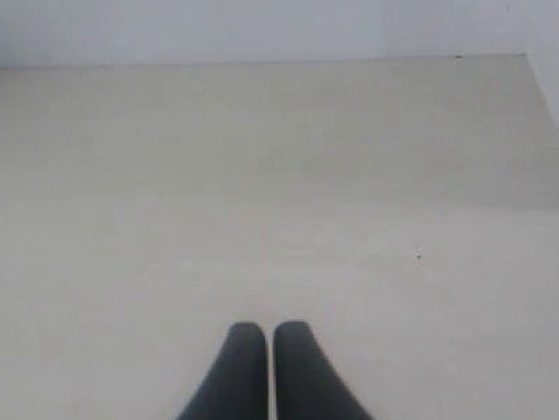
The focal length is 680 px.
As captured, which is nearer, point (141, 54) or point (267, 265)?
point (267, 265)

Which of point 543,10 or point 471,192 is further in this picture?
point 543,10

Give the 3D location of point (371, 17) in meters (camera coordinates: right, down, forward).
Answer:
(0.089, -0.186, 0.656)

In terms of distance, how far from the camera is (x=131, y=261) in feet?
1.469

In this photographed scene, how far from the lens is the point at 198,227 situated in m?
0.475

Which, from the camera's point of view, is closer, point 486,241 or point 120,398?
point 120,398

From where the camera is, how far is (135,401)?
1.151 feet

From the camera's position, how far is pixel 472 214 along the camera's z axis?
18.23 inches

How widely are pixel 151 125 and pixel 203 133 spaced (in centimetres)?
5.5

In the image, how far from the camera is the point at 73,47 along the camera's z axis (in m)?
0.714

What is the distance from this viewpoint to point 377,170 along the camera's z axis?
0.518 metres

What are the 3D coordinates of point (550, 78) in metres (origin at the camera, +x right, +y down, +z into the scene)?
(0.224, -0.110, 0.570)

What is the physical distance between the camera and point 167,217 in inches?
19.18

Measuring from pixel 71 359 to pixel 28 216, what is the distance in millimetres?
163

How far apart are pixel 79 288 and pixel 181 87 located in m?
0.302

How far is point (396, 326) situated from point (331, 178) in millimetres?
162

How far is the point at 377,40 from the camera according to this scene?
0.668m

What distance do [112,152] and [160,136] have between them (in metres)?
0.045

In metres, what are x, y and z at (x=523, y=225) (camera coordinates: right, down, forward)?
(0.159, 0.010, 0.449)

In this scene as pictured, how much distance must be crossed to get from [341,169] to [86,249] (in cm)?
19.9

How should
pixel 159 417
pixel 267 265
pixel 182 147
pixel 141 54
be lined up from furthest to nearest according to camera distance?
pixel 141 54, pixel 182 147, pixel 267 265, pixel 159 417

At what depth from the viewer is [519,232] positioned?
443 mm

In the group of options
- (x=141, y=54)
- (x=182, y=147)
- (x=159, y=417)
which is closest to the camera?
(x=159, y=417)
